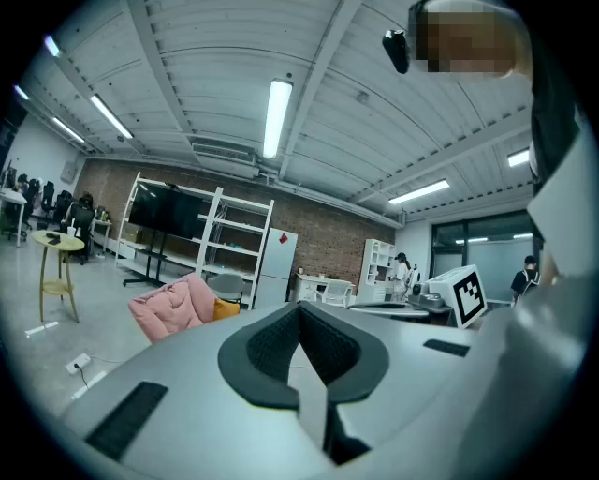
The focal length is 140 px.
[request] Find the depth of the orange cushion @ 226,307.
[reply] 2.4 ft.
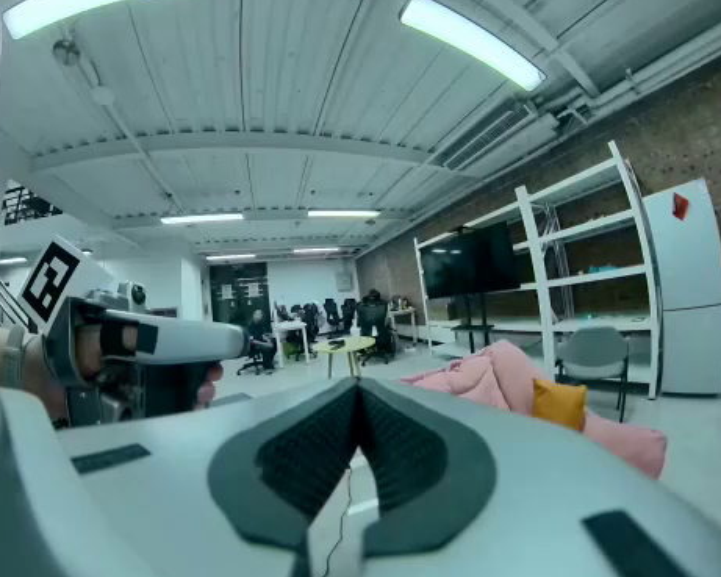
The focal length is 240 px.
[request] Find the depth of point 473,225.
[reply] 8.3 ft.
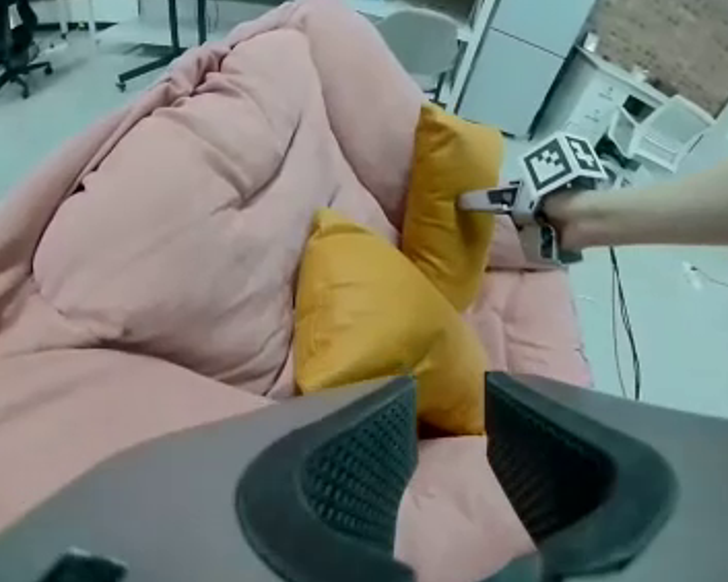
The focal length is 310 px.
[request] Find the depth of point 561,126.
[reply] 5.5 ft.
